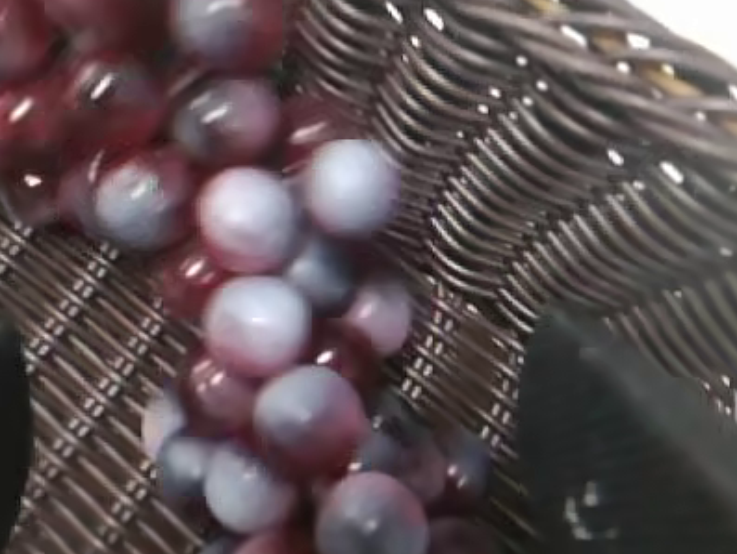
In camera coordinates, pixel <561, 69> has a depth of 13.7 centimeters.
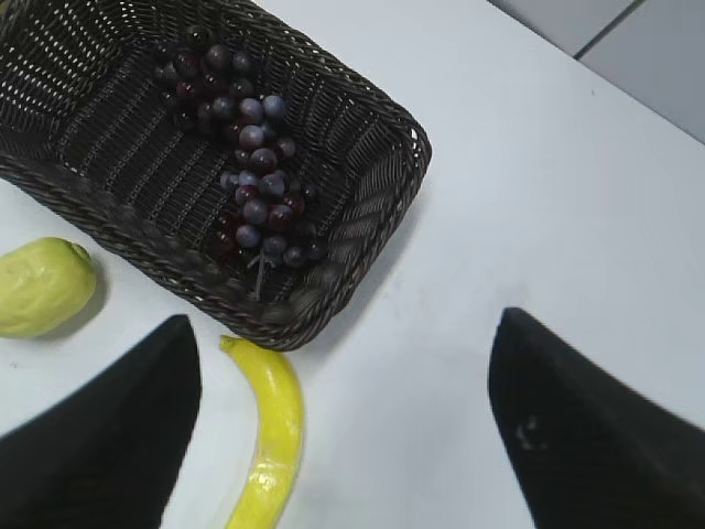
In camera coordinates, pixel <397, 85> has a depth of 46.8 centimeters.
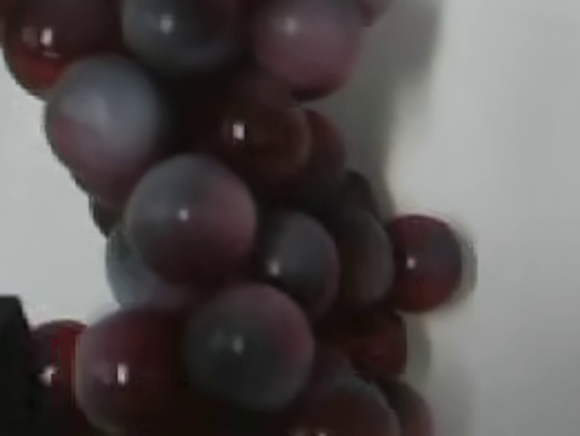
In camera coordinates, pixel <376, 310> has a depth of 18.2 centimeters.
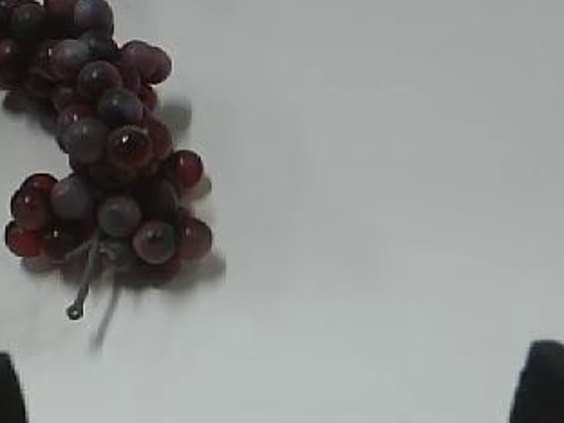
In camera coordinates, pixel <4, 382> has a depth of 10.9 centimeters.
